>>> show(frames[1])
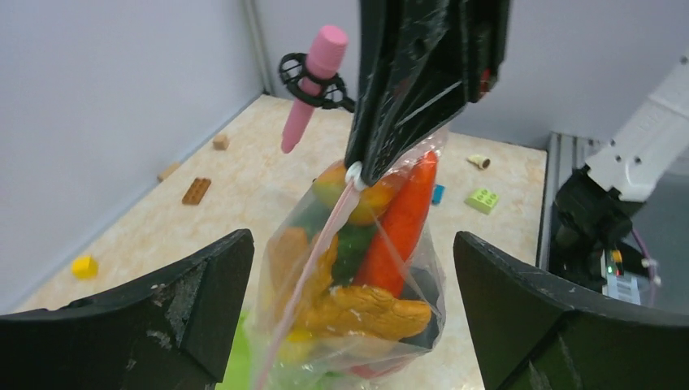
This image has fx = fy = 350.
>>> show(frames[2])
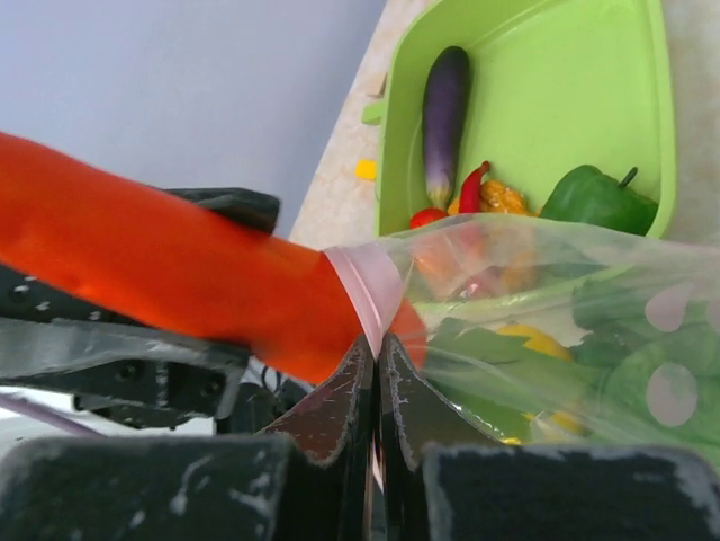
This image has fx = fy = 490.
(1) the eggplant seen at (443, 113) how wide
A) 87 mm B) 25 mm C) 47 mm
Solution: C
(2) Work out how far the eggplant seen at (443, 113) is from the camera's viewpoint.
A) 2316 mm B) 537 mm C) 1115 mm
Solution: B
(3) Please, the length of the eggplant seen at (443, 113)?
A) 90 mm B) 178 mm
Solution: B
